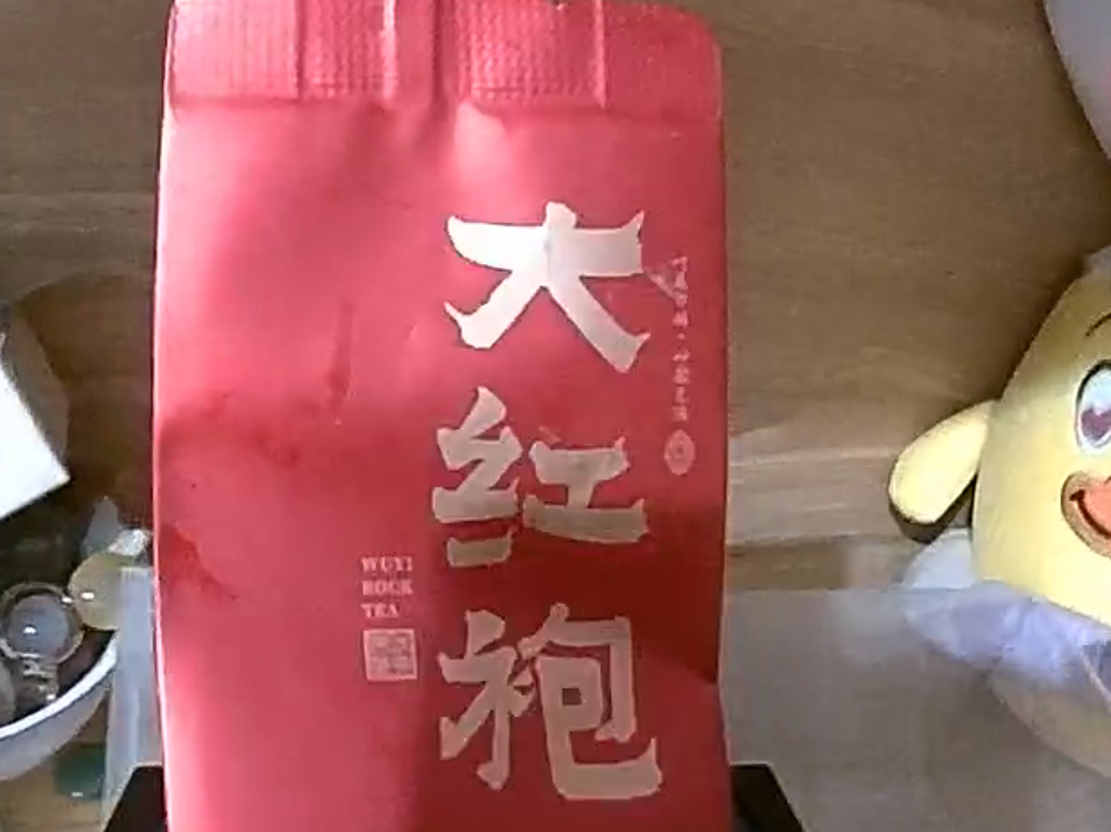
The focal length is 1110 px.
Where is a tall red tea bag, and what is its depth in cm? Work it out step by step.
Pixel: (441, 611)
Endpoints: (162, 643), (719, 637)
Size in pixels = √((719 - 162)² + (643 - 637)²) = 557 px
Physical size ≈ 5.2 cm
Distance from the camera = focal length · physical size / size in pixels = 1110 · 5.2 / 557 = 10.4 cm
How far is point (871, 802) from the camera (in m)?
0.32
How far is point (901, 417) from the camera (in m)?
0.40
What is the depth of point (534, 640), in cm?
10.1
